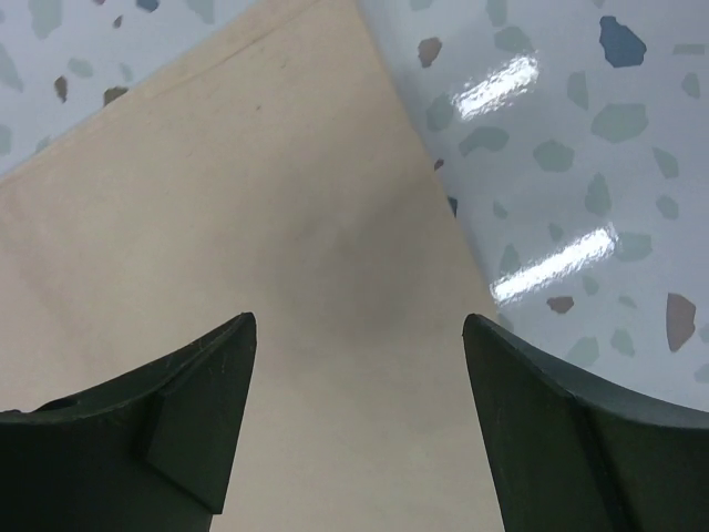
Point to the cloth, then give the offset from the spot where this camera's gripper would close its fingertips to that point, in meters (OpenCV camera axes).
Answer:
(244,222), offset (-0.052, -0.041, 0.048)

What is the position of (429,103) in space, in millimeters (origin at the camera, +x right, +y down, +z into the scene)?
(26, -68, 174)

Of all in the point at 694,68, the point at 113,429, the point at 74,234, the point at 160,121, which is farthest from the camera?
the point at 74,234

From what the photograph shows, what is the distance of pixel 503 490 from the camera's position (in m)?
0.110

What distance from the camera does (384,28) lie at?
168 mm

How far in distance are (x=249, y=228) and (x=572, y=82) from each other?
0.145 metres

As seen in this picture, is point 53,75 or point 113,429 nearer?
point 113,429

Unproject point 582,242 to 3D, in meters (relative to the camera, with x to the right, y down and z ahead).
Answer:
(0.092, -0.013, 0.182)

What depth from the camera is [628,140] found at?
0.169 m

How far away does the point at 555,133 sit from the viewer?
171mm

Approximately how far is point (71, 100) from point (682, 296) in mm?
280

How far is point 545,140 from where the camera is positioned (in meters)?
0.172

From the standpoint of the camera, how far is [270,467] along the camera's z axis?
23.5 cm

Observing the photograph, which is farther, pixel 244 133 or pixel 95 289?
pixel 95 289

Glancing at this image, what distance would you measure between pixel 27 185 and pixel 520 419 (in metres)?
0.235

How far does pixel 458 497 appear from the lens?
225mm

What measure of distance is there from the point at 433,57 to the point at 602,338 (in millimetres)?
140

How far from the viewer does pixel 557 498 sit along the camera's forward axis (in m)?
0.080
